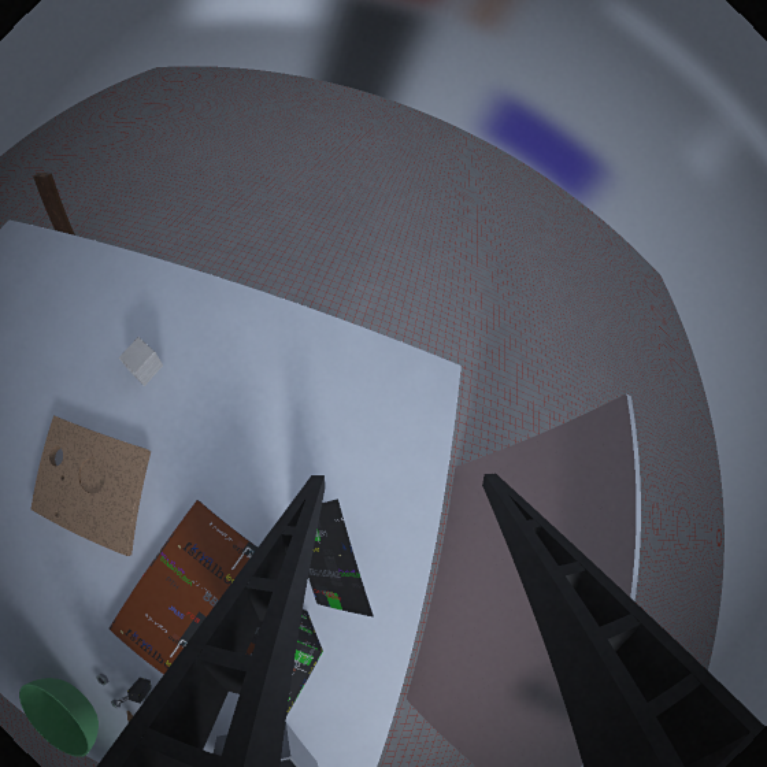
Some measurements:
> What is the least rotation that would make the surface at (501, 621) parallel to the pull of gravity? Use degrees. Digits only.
0
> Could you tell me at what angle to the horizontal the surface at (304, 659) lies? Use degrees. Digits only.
0
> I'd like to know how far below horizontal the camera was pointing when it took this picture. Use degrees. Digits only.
59
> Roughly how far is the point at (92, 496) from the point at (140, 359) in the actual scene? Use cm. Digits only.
20.2
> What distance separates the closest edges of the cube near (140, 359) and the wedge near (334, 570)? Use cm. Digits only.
27.8
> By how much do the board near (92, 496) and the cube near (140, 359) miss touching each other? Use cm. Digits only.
8.8
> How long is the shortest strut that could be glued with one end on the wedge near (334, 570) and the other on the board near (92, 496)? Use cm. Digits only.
20.7
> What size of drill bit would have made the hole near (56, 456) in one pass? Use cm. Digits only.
3.0
